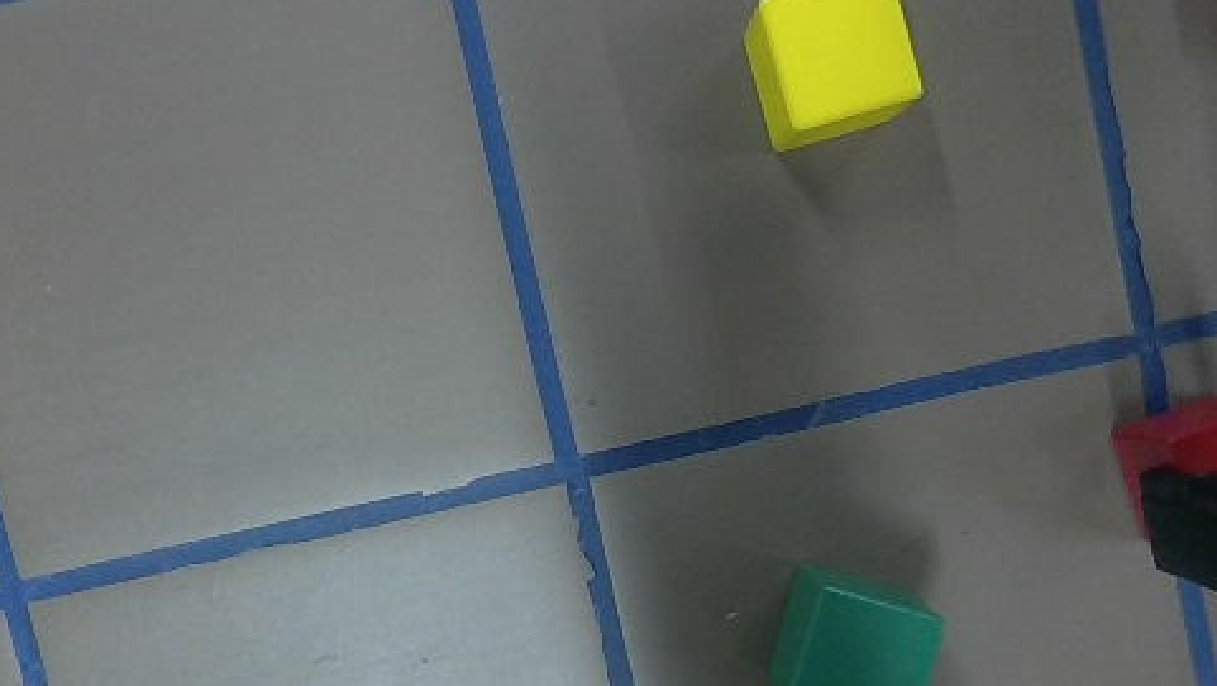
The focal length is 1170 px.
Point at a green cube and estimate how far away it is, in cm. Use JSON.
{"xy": [856, 659], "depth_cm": 43.9}
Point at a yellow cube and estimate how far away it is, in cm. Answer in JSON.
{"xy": [826, 44], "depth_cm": 42.5}
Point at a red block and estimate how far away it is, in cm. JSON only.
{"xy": [1215, 431], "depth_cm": 43.4}
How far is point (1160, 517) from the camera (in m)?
0.431
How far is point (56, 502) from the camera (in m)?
0.485
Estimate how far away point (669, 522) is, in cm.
48.5
